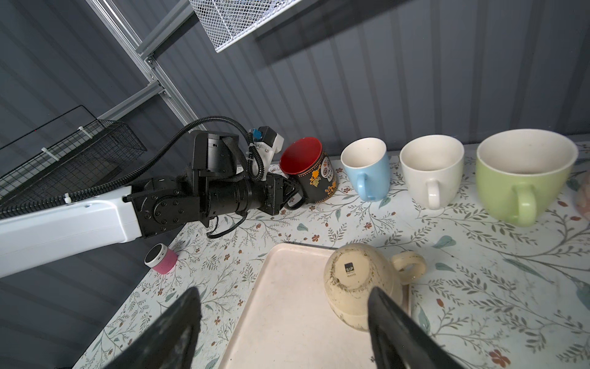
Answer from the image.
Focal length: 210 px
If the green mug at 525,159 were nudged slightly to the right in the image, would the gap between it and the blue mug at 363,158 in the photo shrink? no
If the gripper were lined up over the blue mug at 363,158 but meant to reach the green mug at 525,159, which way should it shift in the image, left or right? right
